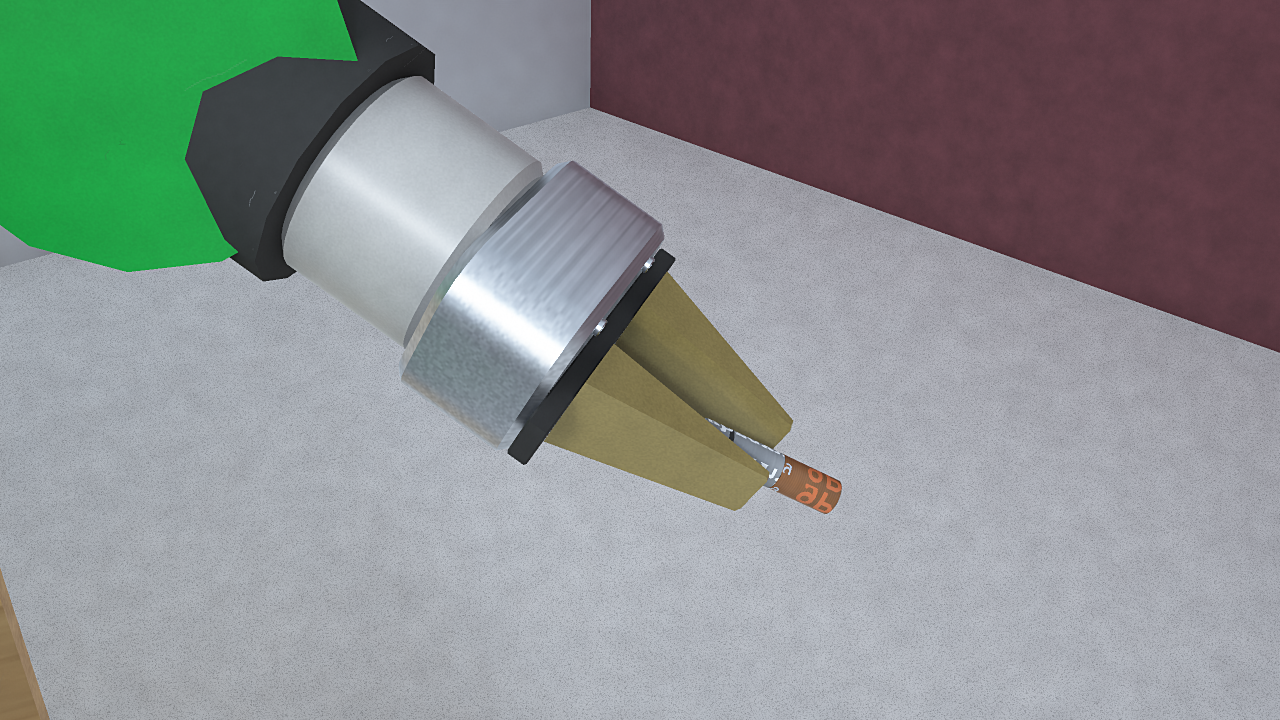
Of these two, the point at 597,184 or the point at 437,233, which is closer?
the point at 437,233

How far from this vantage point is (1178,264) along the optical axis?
218.8cm

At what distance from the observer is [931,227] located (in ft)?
8.394

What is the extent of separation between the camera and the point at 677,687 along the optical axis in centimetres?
134.8

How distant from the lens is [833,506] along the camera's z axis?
1.044 ft

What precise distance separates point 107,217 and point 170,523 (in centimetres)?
142.3

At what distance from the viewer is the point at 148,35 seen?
0.266 m

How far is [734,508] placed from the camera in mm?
313

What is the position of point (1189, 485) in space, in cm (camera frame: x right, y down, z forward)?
(84.1, 19.2, 173.6)

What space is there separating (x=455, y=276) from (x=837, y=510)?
1.437m

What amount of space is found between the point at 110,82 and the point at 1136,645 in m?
1.451

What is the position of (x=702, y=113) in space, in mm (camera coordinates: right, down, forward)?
(162, -638, 2936)

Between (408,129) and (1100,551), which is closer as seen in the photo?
(408,129)

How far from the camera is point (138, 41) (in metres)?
0.266

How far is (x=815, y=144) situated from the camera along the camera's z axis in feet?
8.895

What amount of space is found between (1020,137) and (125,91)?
2.285 m

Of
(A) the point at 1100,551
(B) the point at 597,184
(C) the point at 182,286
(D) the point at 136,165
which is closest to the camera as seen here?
(D) the point at 136,165

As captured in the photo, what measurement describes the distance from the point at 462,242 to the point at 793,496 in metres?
0.115

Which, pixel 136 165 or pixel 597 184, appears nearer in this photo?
pixel 136 165

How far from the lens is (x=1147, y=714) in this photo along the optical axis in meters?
1.335

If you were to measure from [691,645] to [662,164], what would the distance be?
1680 millimetres

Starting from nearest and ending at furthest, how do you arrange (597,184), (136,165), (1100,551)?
(136,165), (597,184), (1100,551)

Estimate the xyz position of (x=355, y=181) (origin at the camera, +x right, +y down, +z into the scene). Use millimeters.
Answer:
(-71, -45, 284)
